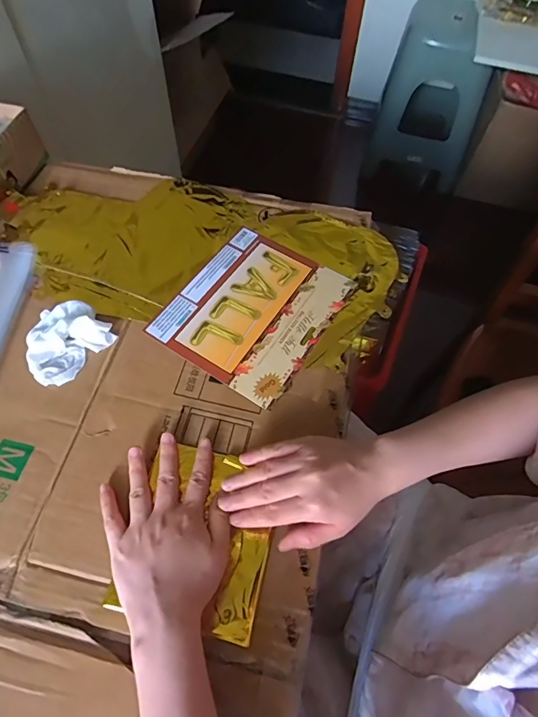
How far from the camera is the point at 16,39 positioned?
2.167 ft

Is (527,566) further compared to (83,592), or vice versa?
(83,592)

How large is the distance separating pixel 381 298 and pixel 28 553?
0.438 metres

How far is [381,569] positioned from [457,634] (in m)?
0.196

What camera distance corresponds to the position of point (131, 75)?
48.33 inches

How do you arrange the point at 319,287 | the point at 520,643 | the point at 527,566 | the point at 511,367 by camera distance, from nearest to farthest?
the point at 520,643 → the point at 527,566 → the point at 319,287 → the point at 511,367

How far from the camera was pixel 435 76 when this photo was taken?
1762 mm

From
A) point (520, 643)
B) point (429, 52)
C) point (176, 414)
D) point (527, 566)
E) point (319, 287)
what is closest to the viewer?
point (520, 643)

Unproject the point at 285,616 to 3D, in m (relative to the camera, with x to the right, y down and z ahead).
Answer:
(0.013, 0.211, 0.348)

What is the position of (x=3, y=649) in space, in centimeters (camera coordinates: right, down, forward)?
(-20.3, 22.2, 32.5)

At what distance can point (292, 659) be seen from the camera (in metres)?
0.336

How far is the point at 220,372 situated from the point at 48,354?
177 mm

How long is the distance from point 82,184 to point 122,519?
45.6cm

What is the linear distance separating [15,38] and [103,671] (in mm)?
848

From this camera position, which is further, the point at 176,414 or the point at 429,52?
the point at 429,52

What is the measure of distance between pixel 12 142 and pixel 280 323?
413mm

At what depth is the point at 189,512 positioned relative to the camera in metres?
0.358

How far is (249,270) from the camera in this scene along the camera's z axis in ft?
1.663

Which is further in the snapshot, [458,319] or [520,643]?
[458,319]

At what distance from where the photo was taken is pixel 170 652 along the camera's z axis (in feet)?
0.950

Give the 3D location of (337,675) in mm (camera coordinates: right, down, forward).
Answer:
(75, 348, 468)

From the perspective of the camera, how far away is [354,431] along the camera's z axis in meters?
0.566

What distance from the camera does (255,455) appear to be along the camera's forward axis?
1.243ft
